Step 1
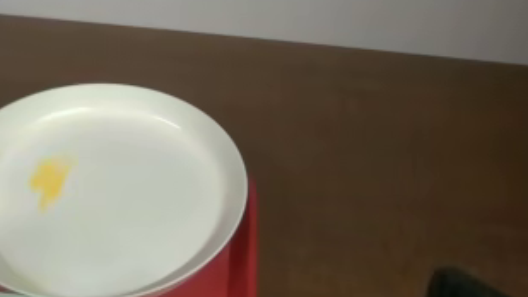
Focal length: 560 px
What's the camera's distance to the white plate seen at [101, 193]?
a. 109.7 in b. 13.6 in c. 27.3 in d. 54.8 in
b

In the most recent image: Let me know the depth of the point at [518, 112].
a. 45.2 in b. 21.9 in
b

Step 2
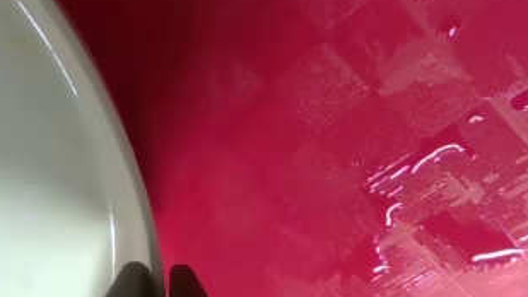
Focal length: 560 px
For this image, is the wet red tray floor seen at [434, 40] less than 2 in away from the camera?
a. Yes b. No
b

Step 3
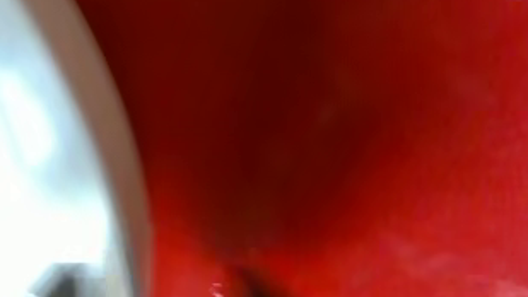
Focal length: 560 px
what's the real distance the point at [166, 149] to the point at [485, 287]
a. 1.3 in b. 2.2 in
b

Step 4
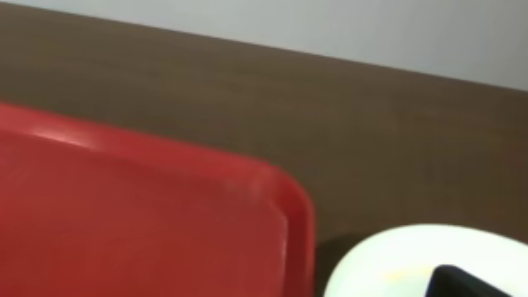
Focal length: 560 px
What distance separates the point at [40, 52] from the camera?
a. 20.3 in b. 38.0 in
a

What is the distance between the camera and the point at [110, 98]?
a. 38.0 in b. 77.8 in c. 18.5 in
c

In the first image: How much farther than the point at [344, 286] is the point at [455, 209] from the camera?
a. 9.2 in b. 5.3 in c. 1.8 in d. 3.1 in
d

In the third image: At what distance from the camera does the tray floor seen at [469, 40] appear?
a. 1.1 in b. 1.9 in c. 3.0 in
c

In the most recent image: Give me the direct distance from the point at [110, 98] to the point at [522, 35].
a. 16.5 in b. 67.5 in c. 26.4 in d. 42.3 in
a

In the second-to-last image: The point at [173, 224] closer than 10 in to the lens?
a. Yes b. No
a

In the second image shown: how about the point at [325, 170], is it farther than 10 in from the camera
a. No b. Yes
a

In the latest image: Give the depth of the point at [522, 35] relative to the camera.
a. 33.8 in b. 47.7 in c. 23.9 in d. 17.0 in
c

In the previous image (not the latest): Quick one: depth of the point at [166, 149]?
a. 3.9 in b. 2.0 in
a

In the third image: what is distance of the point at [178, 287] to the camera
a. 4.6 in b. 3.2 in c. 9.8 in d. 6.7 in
a

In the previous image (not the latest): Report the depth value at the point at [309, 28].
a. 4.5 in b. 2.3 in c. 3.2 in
c

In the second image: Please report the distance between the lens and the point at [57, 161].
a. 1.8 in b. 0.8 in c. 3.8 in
c

